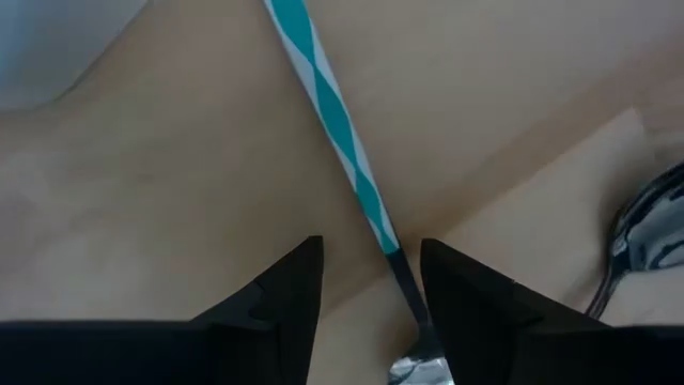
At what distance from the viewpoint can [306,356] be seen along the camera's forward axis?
0.272ft

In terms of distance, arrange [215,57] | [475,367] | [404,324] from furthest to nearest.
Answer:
1. [404,324]
2. [215,57]
3. [475,367]

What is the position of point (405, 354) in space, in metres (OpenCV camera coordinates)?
(0.021, 0.055, 0.119)

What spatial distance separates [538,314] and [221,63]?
9.6 centimetres

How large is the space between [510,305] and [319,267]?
48 millimetres

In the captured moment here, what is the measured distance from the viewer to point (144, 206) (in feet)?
0.33

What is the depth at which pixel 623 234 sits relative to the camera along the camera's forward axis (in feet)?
0.39

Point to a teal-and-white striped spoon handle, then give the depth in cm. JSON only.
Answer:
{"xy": [326, 118], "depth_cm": 9.8}

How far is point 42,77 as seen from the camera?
9.0 centimetres

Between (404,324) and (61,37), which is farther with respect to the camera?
(404,324)

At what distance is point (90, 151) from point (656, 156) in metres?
0.18

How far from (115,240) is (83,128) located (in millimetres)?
32

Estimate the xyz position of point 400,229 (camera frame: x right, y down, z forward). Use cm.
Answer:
(1.8, 1.1, 11.1)

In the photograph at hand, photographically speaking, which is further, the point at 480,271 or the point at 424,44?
the point at 424,44

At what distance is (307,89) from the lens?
3.82 inches

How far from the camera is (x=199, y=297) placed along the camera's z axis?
0.11 metres

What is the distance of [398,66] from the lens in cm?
10.2

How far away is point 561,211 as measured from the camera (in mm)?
117
